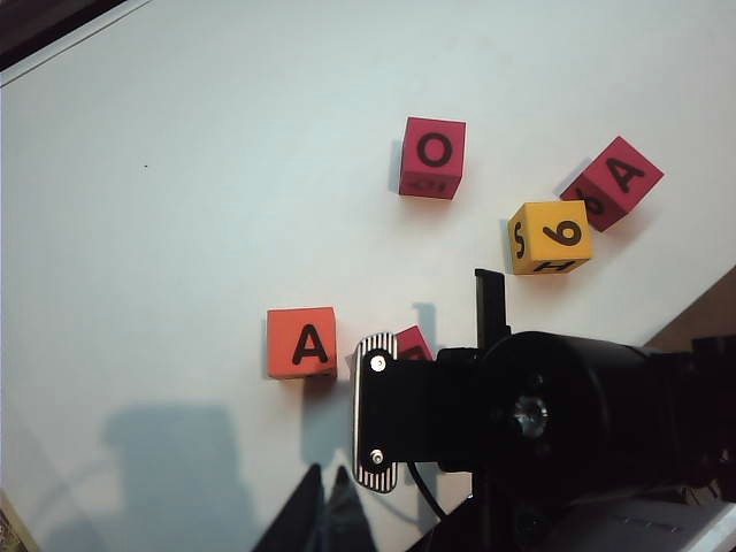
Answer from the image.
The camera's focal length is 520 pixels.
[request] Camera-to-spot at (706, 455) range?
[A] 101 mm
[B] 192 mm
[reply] [B] 192 mm
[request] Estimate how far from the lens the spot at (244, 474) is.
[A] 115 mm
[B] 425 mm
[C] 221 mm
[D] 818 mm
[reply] [B] 425 mm
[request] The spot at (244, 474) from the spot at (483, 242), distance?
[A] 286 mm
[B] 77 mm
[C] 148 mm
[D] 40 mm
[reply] [A] 286 mm
